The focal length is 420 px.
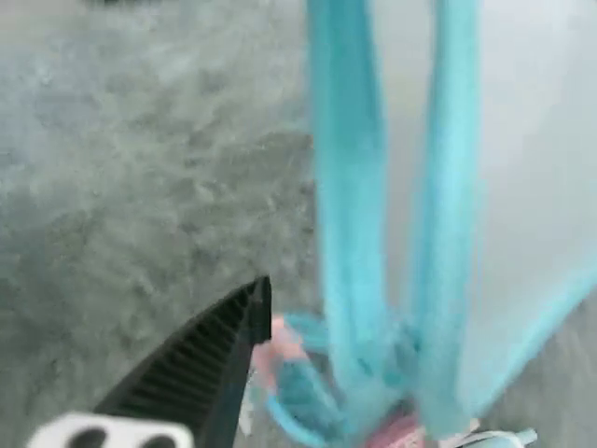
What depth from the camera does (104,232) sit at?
184 mm

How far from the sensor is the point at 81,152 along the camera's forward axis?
185mm

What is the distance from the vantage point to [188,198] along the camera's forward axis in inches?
7.55

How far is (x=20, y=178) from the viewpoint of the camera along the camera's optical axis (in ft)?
0.589

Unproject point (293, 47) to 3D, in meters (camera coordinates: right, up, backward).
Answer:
(-0.007, 0.087, -0.207)

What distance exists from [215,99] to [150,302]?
0.097 metres

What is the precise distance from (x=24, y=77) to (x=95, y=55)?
3.1 centimetres

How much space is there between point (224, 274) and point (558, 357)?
179mm

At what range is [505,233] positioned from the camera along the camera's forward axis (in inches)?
8.04

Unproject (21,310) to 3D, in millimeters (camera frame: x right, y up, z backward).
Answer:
(-119, -36, -176)

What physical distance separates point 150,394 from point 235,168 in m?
0.129

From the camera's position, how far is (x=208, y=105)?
0.197 m

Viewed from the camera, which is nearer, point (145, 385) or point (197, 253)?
point (145, 385)

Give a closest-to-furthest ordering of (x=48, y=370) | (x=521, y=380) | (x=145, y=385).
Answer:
1. (x=145, y=385)
2. (x=48, y=370)
3. (x=521, y=380)

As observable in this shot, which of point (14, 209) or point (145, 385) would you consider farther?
point (14, 209)

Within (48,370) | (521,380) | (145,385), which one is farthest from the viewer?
(521,380)

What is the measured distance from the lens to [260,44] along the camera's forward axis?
0.203 m

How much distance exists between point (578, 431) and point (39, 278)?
0.898 feet

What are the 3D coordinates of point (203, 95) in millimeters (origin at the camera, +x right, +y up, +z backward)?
(-48, 60, -197)

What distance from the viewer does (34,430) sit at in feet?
0.570

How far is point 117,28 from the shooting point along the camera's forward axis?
0.191 m

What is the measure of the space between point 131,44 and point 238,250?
10.6 cm
